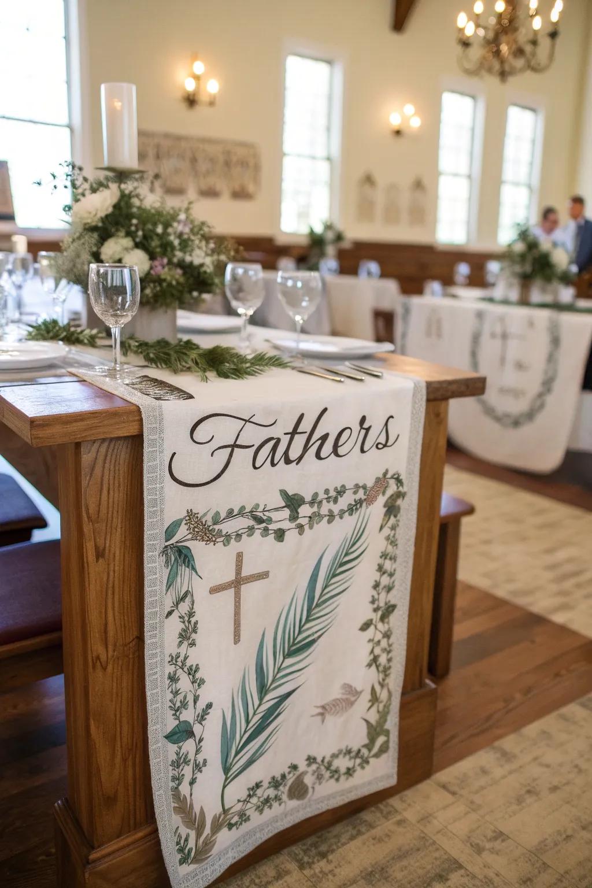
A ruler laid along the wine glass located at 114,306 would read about 0.6 ft.
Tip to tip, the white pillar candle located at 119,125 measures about 0.6 ft.
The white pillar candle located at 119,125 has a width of 0.2 ft.
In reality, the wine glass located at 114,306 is 0.3 ft wide.
